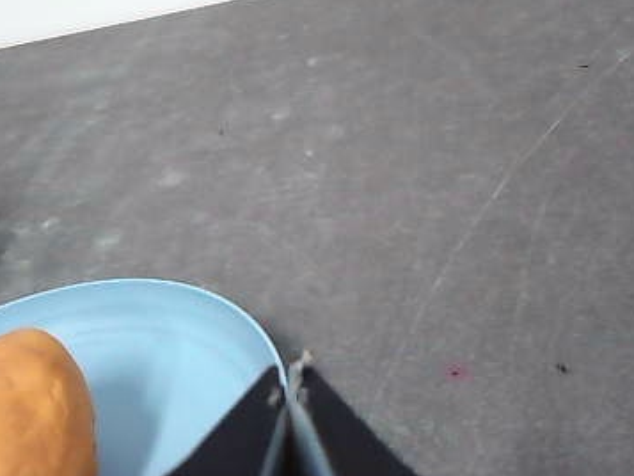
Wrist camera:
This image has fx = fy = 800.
In terms of distance to the camera, between the spot at (158,178) and the spot at (622,370) the larger belongs to the spot at (158,178).
Looking through the camera, the spot at (217,151) is about 488 mm away.
Given the spot at (434,96) and the spot at (592,290), the farther one from the lens is the spot at (434,96).
In camera coordinates, the spot at (176,217) has a depth of 433 mm.
Relative to the camera, the spot at (517,132) sits at a depth of 426 mm.
The direct distance between the spot at (434,96) and the spot at (176,217) works out to 172 mm.
